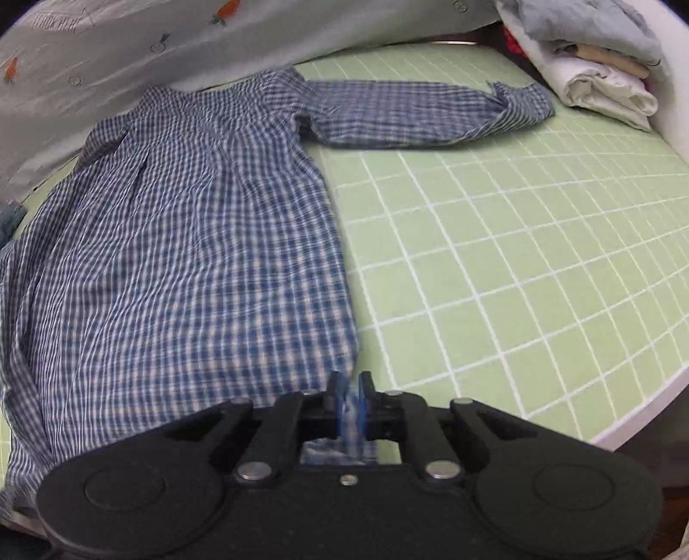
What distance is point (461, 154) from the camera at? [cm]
about 28.8 cm
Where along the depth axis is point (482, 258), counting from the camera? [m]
about 0.228 m
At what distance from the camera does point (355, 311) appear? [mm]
about 218 mm
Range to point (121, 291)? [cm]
about 23.8 cm
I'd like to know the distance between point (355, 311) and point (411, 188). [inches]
about 5.0 in
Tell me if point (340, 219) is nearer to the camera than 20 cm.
no
